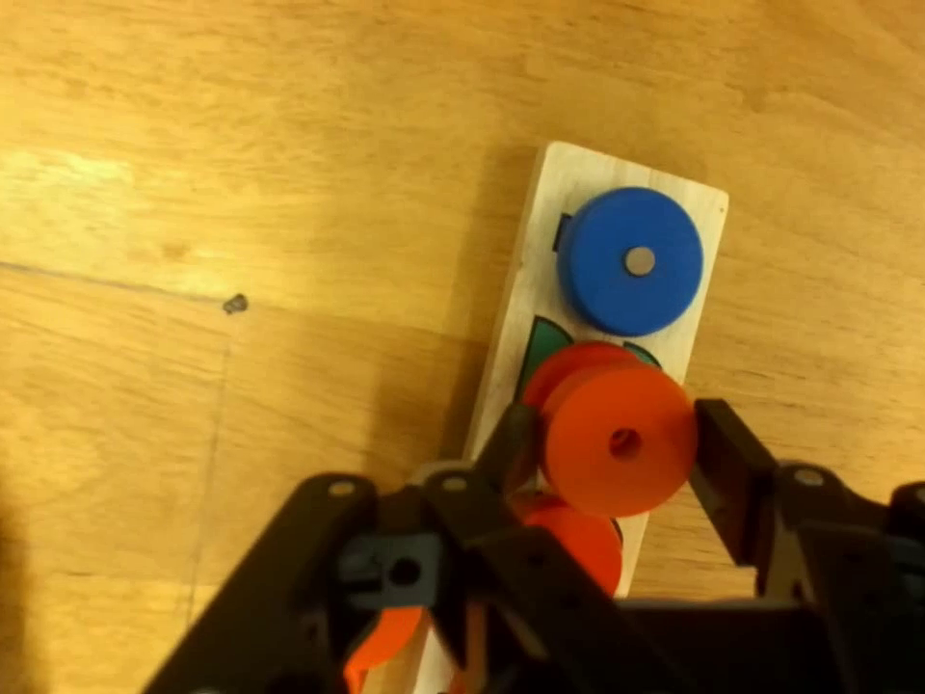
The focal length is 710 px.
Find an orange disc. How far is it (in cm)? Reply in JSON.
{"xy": [621, 415], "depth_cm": 15.6}
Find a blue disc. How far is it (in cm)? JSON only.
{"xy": [629, 302], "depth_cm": 17.7}
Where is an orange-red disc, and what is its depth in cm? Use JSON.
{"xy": [586, 533], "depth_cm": 18.1}
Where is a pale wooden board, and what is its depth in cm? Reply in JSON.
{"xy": [578, 172], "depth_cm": 18.2}
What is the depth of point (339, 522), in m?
0.110
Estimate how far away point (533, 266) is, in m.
0.182
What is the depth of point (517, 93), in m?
0.188
